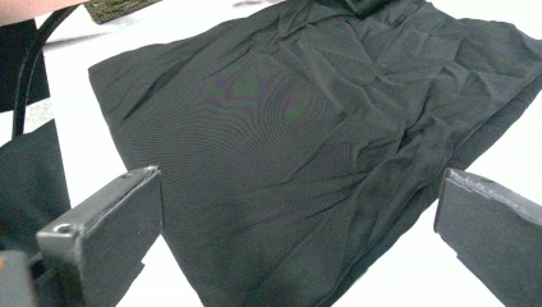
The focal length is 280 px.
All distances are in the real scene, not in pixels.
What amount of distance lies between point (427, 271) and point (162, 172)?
14.8 centimetres

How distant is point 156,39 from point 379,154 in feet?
0.802

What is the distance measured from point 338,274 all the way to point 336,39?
6.59 inches

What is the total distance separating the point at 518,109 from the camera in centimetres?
16.5

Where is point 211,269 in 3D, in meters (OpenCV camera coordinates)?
(-0.028, 0.054, 0.131)

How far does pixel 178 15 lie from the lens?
0.301 m

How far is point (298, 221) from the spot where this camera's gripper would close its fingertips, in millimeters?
36

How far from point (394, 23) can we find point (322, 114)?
11.1cm

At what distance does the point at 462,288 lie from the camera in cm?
11.9

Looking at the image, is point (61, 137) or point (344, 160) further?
point (61, 137)

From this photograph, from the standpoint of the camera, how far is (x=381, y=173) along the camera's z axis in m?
0.137

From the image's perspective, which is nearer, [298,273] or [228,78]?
[298,273]

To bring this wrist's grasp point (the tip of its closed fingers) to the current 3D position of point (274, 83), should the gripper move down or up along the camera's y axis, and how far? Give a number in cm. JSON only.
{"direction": "up", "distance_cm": 5.7}

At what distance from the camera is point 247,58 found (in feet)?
0.695

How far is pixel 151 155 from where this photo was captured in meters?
0.175

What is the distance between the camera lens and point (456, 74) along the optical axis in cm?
17.0

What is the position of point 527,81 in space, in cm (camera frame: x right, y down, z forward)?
(14.9, -4.2, 15.9)

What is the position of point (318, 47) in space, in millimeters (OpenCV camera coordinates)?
(37, -79, 207)

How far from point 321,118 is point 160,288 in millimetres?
127

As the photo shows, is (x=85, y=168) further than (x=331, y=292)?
Yes

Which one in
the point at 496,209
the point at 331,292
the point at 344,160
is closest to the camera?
the point at 496,209

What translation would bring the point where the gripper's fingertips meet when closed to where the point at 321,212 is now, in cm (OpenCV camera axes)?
(1.7, 2.1, 2.5)

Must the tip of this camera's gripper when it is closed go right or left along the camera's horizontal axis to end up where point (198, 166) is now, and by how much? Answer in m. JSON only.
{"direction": "left", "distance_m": 0.051}

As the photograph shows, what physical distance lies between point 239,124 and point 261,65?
0.181 ft

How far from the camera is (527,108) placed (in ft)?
0.553

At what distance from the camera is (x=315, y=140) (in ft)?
0.534

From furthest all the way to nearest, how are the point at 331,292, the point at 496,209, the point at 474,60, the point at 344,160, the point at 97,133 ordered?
the point at 97,133 → the point at 474,60 → the point at 344,160 → the point at 331,292 → the point at 496,209
